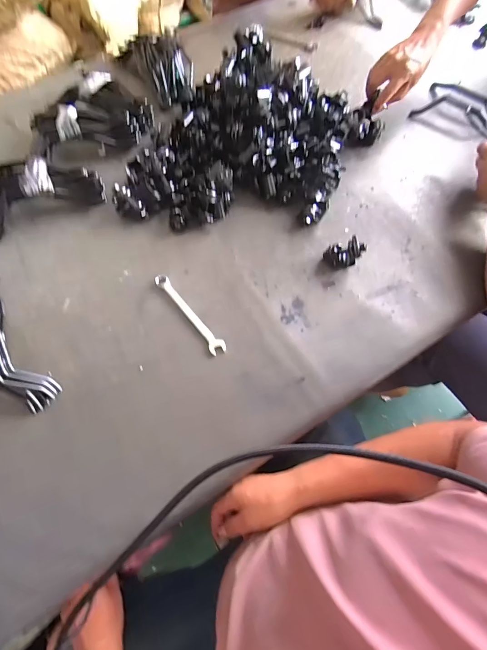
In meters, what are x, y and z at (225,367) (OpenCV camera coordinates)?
(-0.028, 0.066, 0.523)

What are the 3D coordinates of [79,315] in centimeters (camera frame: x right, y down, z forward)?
(-26.3, -1.6, 54.9)

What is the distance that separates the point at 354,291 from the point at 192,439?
35.0 centimetres

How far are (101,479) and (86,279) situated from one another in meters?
0.313

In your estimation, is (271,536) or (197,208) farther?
(197,208)

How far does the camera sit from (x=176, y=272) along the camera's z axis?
0.577 meters

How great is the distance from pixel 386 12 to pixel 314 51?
24.2 centimetres

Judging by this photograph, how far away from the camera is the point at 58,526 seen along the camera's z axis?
44.5 centimetres

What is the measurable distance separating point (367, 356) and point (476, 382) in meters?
0.316

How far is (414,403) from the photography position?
1222mm

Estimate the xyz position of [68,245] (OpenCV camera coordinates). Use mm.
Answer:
(-307, -139, 599)

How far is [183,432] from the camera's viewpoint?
49.9cm

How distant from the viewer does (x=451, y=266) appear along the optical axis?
59.3 cm

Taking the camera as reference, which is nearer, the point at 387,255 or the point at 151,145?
the point at 387,255

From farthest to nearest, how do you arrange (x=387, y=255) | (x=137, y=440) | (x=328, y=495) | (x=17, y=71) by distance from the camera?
(x=17, y=71) → (x=387, y=255) → (x=137, y=440) → (x=328, y=495)

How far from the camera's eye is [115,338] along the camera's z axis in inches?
21.09

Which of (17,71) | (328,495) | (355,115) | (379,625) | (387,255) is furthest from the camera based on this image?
(17,71)

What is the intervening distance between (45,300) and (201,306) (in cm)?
25.6

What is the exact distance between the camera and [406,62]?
0.623 meters

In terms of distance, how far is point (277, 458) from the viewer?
59.8cm

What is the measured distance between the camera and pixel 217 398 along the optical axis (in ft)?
1.684

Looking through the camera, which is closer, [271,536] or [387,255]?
[271,536]

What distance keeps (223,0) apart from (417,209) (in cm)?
90.9
